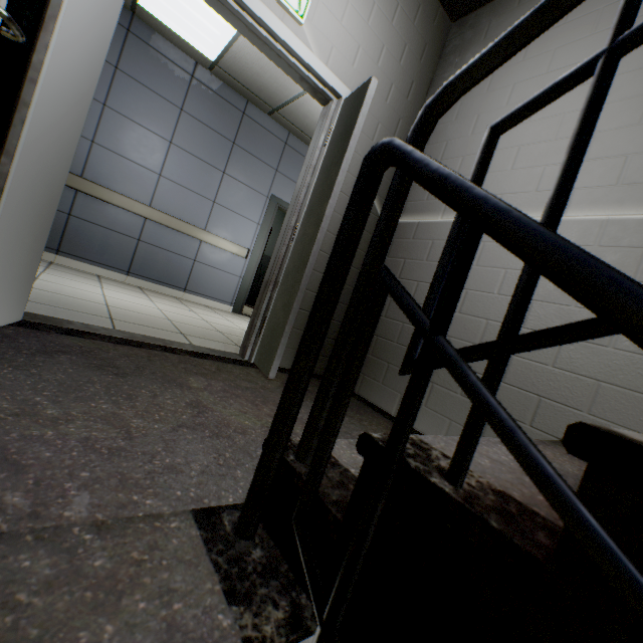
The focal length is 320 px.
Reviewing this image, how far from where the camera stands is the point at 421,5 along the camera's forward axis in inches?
104

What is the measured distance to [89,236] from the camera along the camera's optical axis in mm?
4309

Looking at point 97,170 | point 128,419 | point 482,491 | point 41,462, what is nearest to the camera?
point 482,491

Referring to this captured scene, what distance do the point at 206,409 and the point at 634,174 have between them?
237 centimetres

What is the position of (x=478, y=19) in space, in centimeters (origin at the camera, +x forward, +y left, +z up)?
(265, -130, 249)

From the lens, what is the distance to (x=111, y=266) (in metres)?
4.52

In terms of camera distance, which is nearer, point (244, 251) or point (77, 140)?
point (77, 140)

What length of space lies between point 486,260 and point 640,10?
5.03ft

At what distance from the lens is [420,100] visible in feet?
9.37

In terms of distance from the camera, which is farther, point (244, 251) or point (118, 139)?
point (244, 251)

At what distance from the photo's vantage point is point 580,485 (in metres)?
0.38

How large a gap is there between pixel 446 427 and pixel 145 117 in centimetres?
523

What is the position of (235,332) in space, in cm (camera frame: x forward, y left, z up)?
(366, 98, -12)

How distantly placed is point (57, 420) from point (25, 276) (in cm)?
98

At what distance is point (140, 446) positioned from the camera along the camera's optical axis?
36.9 inches

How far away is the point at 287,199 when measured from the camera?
584cm

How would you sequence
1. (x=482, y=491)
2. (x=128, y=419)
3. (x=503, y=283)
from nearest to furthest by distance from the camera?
(x=482, y=491), (x=128, y=419), (x=503, y=283)

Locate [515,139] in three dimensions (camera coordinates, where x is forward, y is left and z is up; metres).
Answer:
(2.15, -1.30, 1.22)

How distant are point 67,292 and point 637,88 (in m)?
4.00

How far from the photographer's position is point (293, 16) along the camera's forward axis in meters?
2.05

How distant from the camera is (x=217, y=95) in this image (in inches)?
189

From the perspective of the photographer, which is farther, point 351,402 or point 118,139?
point 118,139

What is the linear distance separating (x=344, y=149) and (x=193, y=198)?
142 inches
